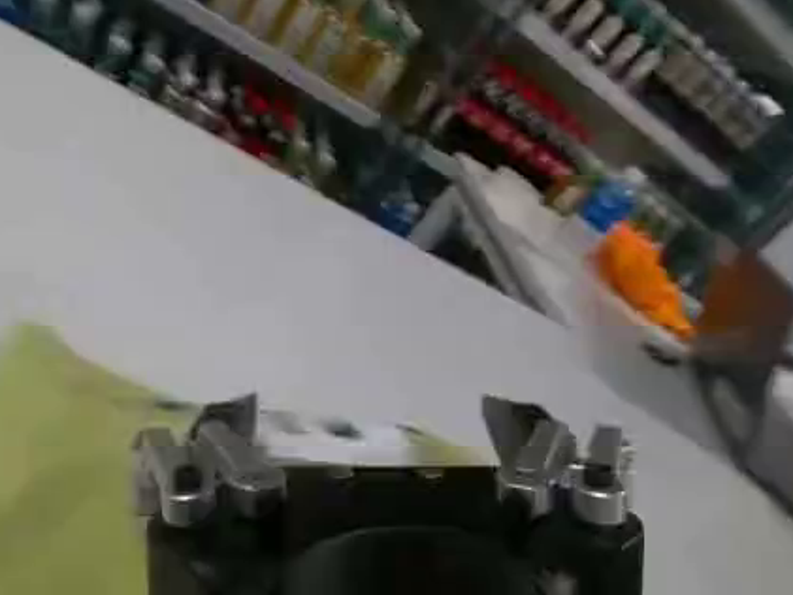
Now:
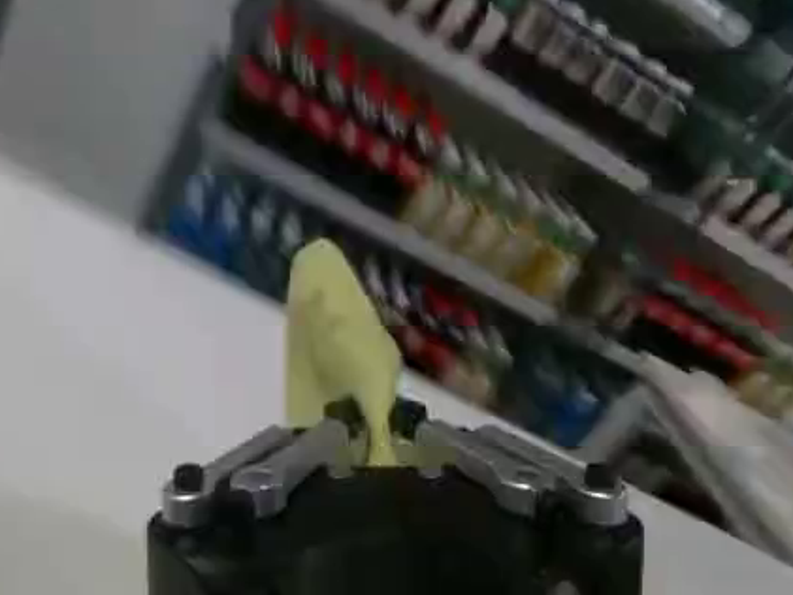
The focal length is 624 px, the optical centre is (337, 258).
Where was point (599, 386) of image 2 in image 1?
[422, 195]
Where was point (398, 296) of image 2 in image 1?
[213, 92]
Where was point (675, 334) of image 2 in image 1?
[493, 141]
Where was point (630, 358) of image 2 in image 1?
[444, 161]
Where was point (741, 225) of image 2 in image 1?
[564, 30]
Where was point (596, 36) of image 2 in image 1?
out of view
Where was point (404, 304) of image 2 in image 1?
[218, 98]
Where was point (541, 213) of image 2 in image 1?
[364, 4]
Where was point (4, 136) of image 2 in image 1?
out of view
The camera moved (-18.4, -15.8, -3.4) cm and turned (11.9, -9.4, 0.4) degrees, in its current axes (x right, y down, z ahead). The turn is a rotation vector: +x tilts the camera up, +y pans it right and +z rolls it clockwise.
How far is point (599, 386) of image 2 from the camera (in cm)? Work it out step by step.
In image 1: (422, 195)
Lens distortion: small
Without the rotation = (422, 195) rotated by (-11.9, 9.4, -0.4) degrees = (530, 324)
Parallax in x = 530 - 599 = -69 px
Pixels from centre = 530 - 337 = 193 px
Depth = (focal length × move right - pixels from centre × move ahead) / parallax = (624 × (-18.4) - 193 × (-3.4)) / (-69) = (-11481.6 - (-656.2)) / (-69) = -10825.4 / (-69) = 156.9 cm
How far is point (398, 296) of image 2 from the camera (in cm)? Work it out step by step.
In image 1: (213, 92)
Lens distortion: small
Without the rotation = (213, 92) rotated by (-11.9, 9.4, -0.4) degrees = (319, 228)
Parallax in x = 319 - 398 = -79 px
Pixels from centre = 319 - 337 = -18 px
Depth = (focal length × move right - pixels from centre × move ahead) / parallax = (624 × (-18.4) - (-18) × (-3.4)) / (-79) = (-11481.6 - 61.2) / (-79) = -11542.8 / (-79) = 146.1 cm
